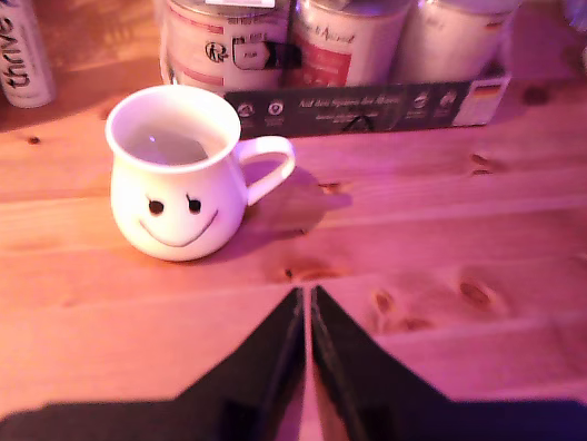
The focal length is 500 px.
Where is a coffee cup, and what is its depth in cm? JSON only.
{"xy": [176, 188], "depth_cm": 29.5}
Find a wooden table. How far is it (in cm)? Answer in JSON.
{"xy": [460, 221], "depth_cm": 40.1}
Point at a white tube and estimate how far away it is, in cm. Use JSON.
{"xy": [3, 20], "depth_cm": 38.4}
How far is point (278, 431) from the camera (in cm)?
9.1
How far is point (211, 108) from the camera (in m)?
0.335
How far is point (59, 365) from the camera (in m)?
0.292
